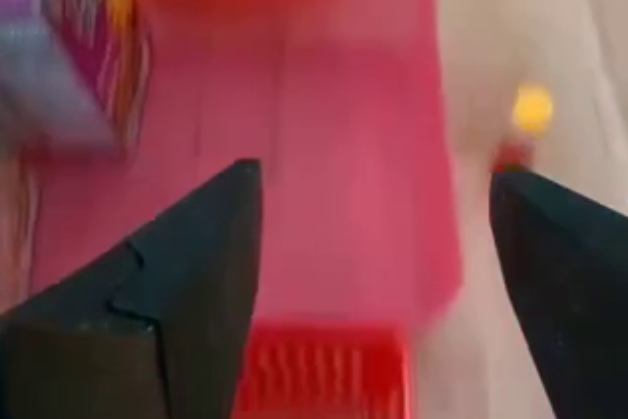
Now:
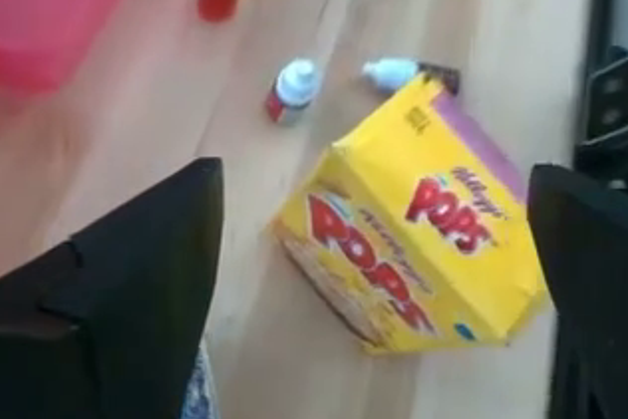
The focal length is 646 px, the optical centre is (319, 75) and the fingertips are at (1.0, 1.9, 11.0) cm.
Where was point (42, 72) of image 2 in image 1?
[431, 319]
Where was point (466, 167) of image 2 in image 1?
out of view
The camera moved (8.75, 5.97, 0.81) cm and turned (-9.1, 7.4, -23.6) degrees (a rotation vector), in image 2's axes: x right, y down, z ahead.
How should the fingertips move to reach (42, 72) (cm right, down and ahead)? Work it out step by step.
In image 1: (431, 319)
Lens distortion: small
With the camera's turn undone = (431, 319) rotated by (9.1, -7.4, 23.6) degrees = (265, 215)
Shift in x = 265 − 42 = 223 px
Pixels from centre = 265 − 319 = -54 px
Depth = (focal length × move right − pixels from centre × move ahead) ÷ shift = (646 × 8.75 − (-54) × 0.81) ÷ 223 = (5652.5 − (-43.74)) ÷ 223 = 5696.24 ÷ 223 = 25.5 cm
Right of the camera = (x − centre x) × depth ÷ focal length = (42 − 319) × 25.5 ÷ 646 = -10.9 cm
Down from the camera = (y − centre y) × depth ÷ focal length = (72 − 75) × 25.5 ÷ 646 = -0.1 cm
Offset = (right, down, depth) − fingertips = (-10.9, -0.1, 25.5) − (1.0, 1.9, 11.0) = (-11.9, -2.0, 14.5) cm
Would the fingertips close on that exact spot? no
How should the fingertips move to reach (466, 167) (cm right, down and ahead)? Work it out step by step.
In image 1: out of view, so can't triangulate
Depth ≈ 18.3 cm
Right of the camera = (x − centre x) × depth ÷ focal length = (466 − 319) × 18.3 ÷ 646 = 4.2 cm
Down from the camera = (y − centre y) × depth ÷ focal length = (167 − 75) × 18.3 ÷ 646 = 2.6 cm
Offset = (right, down, depth) − fingertips = (4.2, 2.6, 18.3) − (1.0, 1.9, 11.0) = (3.2, 0.7, 7.3) cm
Would the fingertips close on that exact spot? no
